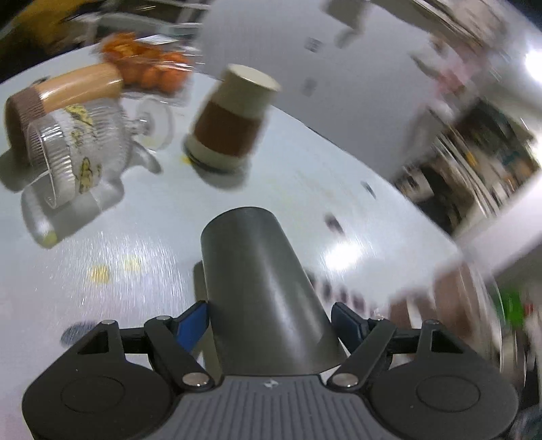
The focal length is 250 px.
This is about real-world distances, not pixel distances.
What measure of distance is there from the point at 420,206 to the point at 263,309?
1183 mm

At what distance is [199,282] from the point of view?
7.19 inches

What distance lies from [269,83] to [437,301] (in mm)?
250

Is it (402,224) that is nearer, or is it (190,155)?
(190,155)

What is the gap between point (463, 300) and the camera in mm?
152

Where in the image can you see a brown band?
(25, 108)

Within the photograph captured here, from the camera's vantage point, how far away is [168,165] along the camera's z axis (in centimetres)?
23.1

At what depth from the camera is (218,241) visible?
14.8cm

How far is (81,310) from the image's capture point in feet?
0.415

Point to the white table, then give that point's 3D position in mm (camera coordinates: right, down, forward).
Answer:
(101,244), at (-125, -2, 157)

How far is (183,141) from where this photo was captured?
0.854 feet

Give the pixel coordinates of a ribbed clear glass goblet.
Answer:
(68,149)

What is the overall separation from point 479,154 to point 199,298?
3.296 meters

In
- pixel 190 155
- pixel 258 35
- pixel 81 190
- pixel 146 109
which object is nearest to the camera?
pixel 81 190

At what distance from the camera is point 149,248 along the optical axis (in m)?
0.176

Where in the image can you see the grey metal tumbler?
(264, 288)

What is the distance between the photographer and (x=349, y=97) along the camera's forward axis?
85.0cm

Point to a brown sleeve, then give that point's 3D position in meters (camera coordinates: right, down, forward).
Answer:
(234, 118), at (-0.035, -0.121, 0.215)

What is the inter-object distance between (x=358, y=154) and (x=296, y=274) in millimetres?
1054

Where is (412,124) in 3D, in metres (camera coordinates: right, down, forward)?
(0.591, -0.515, 0.846)

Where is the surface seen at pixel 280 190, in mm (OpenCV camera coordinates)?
(11, -66, 291)

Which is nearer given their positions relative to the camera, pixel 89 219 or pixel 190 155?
pixel 89 219
